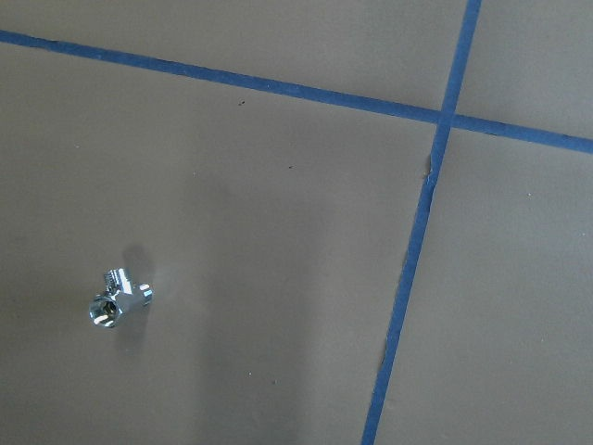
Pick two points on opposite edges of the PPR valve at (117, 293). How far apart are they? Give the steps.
Actual size ~ 3.9 cm
Edges: (89, 314), (133, 283)
Size in pixels = sqrt((133 - 89)**2 + (314 - 283)**2) = 54 px
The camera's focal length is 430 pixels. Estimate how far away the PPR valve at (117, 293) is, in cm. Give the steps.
Distance from the camera = focal length * actual size / size in pixels = 430 * 3.9 / 54 = 31.1 cm
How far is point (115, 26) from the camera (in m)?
0.356
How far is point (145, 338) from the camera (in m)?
0.368
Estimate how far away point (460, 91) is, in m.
0.325
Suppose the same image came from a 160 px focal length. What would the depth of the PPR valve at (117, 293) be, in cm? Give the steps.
Distance from the camera = focal length * actual size / size in pixels = 160 * 3.9 / 54 = 11.6 cm
